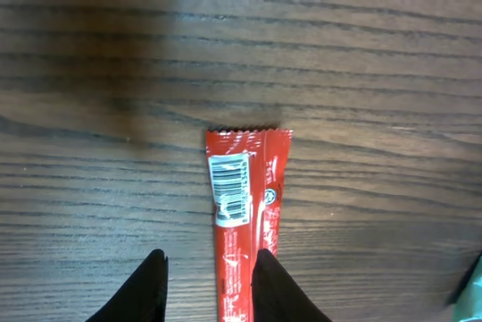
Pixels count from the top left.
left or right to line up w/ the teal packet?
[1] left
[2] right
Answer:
2
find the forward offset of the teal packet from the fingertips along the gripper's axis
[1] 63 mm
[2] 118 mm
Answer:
1
